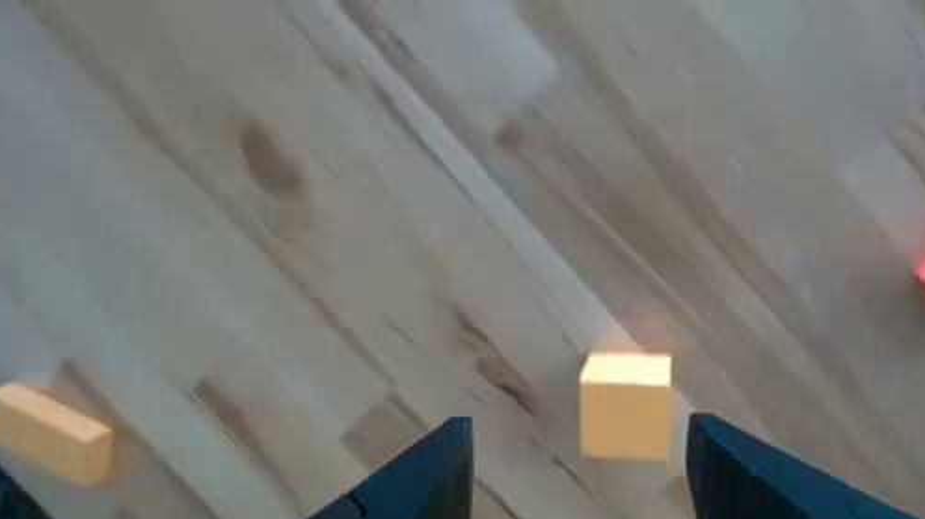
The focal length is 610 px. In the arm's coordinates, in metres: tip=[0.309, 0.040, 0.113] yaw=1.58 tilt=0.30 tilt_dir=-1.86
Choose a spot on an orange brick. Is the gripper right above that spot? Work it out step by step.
Orange brick: at (36, 426)
Where the gripper would land: (653, 300)
Gap right in the picture ≈ -0.297 m
Gap up in the picture ≈ -0.075 m
Picture right, in the arm's axes = (cos(yaw), sin(yaw)) = (cos(1.58), sin(1.58)) = (-0.009, 1.000)
Picture up, in the arm's axes = (-sin(yaw), cos(yaw)) = (-1.000, -0.009)
Move = gap right × picture right + gap up × picture up = -0.297 × (-0.009, 1.000) + (-0.075) × (-1.000, -0.009) = (0.078, -0.296) m
Target = tip + move = (0.309, 0.040) + (0.078, -0.296) = (0.387, -0.256) m
Length of the move = √(0.078² + (-0.296)²) = 0.306 m
Lined up (within 0.02 m)? 0.306 ≥ 0.02, so no
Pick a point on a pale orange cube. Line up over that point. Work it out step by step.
Pale orange cube: at (622, 378)
Where the gripper would land: (653, 300)
Gap right in the picture ≈ -0.007 m
Gap up in the picture ≈ -0.022 m
Picture right, in the arm's axes = (cos(yaw), sin(yaw)) = (cos(1.58), sin(1.58)) = (-0.009, 1.000)
Picture up, in the arm's axes = (-sin(yaw), cos(yaw)) = (-1.000, -0.009)
Move = gap right × picture right + gap up × picture up = -0.007 × (-0.009, 1.000) + (-0.022) × (-1.000, -0.009) = (0.022, -0.007) m
Target = tip + move = (0.309, 0.040) + (0.022, -0.007) = (0.331, 0.033) m
Length of the move = √(0.022² + (-0.007)²) = 0.023 m
Lined up before the move (within 0.02 m)? 0.023 ≥ 0.02, so no
